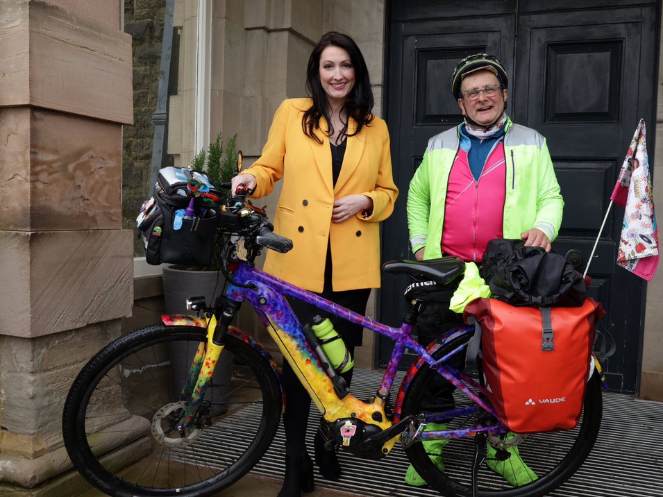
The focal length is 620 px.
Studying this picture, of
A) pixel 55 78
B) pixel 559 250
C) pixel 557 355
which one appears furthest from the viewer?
pixel 559 250

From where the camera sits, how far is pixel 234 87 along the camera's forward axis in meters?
4.63

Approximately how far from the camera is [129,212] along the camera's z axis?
153 inches

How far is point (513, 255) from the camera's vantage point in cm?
234

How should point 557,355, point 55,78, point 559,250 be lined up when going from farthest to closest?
point 559,250 → point 55,78 → point 557,355

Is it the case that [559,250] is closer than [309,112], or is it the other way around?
[309,112]

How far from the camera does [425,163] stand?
2923 millimetres

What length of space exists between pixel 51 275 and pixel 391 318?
110 inches

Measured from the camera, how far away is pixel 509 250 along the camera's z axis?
243 cm

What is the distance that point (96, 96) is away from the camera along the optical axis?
9.28 ft

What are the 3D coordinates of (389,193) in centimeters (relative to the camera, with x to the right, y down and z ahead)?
(28, -26, 290)

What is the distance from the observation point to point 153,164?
4.10 metres

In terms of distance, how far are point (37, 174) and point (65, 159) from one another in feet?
0.53

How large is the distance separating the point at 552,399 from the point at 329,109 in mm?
1544

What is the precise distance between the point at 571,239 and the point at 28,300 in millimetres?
3448

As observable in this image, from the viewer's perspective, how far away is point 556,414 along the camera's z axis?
89.1 inches

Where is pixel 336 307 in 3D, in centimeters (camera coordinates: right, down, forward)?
(2, 24, 252)

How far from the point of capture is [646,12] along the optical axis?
4137mm

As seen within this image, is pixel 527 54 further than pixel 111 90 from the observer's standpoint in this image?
Yes

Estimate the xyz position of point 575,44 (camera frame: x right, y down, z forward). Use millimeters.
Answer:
(1731, -1448, 4320)

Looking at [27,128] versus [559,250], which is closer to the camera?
[27,128]

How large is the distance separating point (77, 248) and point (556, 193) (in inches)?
84.0

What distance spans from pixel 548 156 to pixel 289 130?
1.17 m
